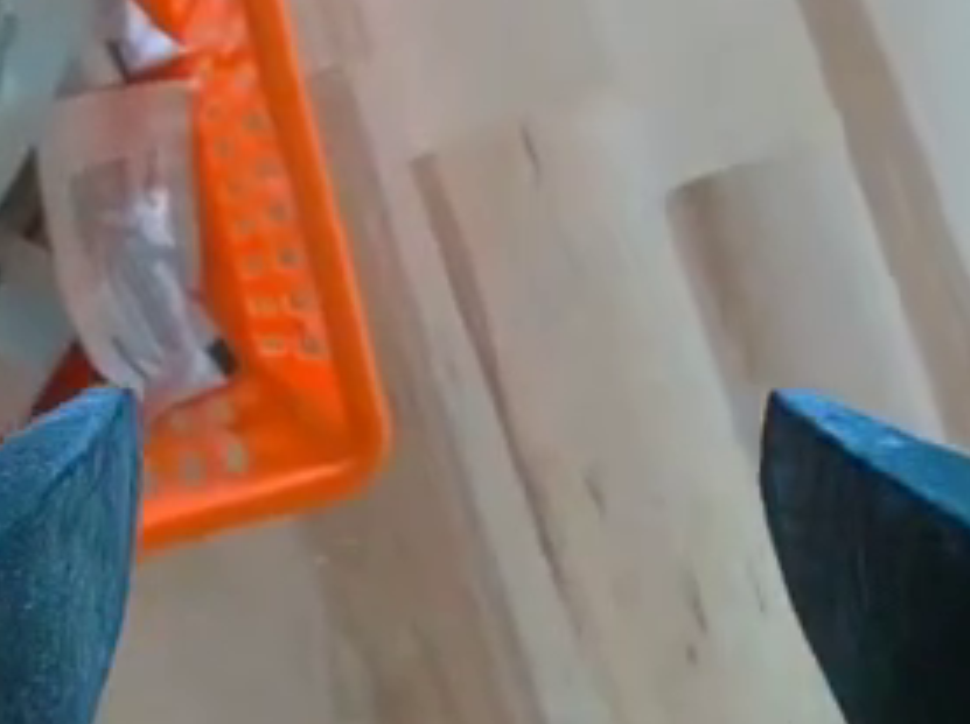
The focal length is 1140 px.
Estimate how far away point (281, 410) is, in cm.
18.5
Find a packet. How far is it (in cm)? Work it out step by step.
Pixel: (117, 187)
Edge pixels: (107, 88), (158, 410)
Apparent size = sqrt((158 - 107)^2 + (410 - 88)^2) = 326 px
Physical size: about 5.6 cm
Distance from the camera = focal length * physical size / apparent size = 1140 * 5.6 / 326 = 19.6 cm
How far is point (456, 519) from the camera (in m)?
0.221
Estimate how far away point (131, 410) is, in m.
0.104
